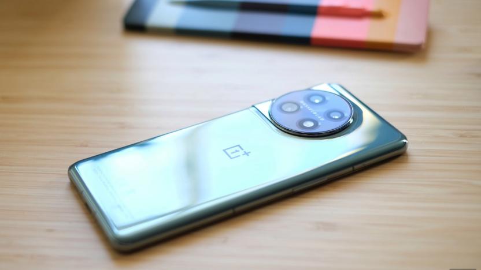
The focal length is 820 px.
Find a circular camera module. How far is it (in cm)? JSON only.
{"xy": [311, 113], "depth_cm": 40.0}
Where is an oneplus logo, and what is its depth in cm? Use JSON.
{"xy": [236, 152], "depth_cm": 37.8}
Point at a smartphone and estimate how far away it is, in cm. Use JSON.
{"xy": [232, 164], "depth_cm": 37.1}
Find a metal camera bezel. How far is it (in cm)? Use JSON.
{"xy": [311, 133], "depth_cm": 38.6}
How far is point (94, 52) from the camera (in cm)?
48.3
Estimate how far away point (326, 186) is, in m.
0.374
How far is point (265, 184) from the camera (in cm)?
36.1
